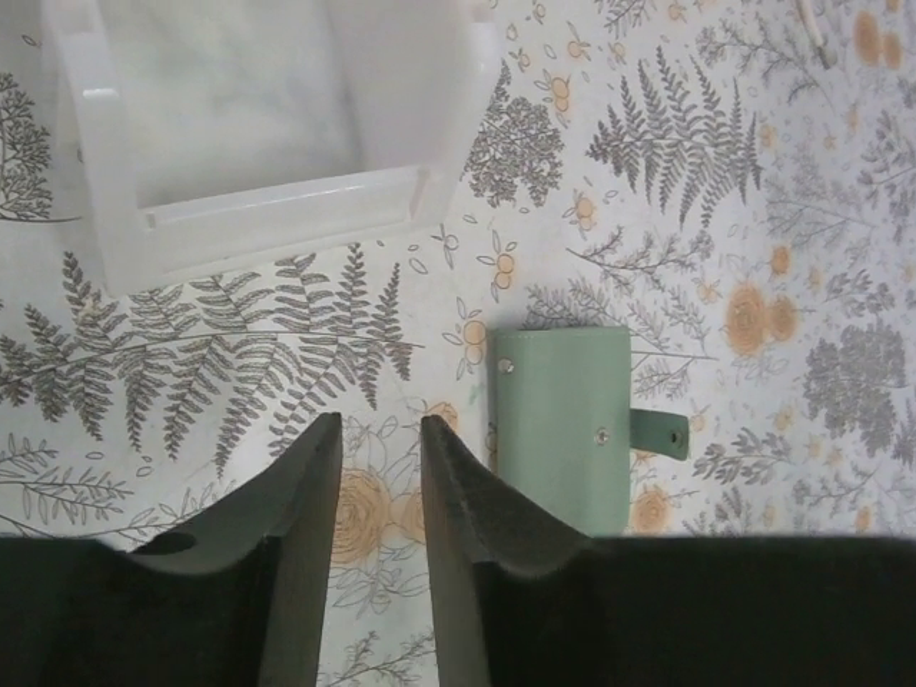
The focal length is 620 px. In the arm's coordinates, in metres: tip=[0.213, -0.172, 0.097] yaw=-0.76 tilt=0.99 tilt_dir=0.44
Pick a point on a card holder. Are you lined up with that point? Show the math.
Card holder: at (563, 430)
Spot straight below the gripper: (264, 404)
Error right in the image: about 0.136 m
Error up in the image: about -0.014 m
Image right, in the arm's axes = (cos(yaw), sin(yaw)) = (cos(-0.76), sin(-0.76)) = (0.725, -0.689)
Image up, in the arm's axes = (-sin(yaw), cos(yaw)) = (0.689, 0.725)
Move = error right * image right + error up * image up = 0.136 * (0.725, -0.689) + (-0.014) * (0.689, 0.725) = (0.089, -0.104) m
Target = tip + move = (0.213, -0.172) + (0.089, -0.104) = (0.302, -0.276) m
Distance to move = sqrt(0.089^2 + (-0.104)^2) = 0.137 m
Lined up (within 0.02 m)? 0.137 >= 0.02, so no
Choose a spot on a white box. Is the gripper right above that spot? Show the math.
White box: at (282, 206)
Spot straight below the gripper: (264, 404)
Error right in the image: about -0.010 m (measured parallel to the ground, though from here the point appears right of the landing spot)
Error up in the image: about 0.063 m
Image right, in the arm's axes = (cos(yaw), sin(yaw)) = (cos(-0.76), sin(-0.76)) = (0.725, -0.689)
Image up, in the arm's axes = (-sin(yaw), cos(yaw)) = (0.689, 0.725)
Move = error right * image right + error up * image up = -0.010 * (0.725, -0.689) + 0.063 * (0.689, 0.725) = (0.036, 0.053) m
Target = tip + move = (0.213, -0.172) + (0.036, 0.053) = (0.249, -0.119) m
Distance to move = sqrt(0.036^2 + 0.053^2) = 0.064 m
Lined up (within 0.02 m)? 0.064 >= 0.02, so no
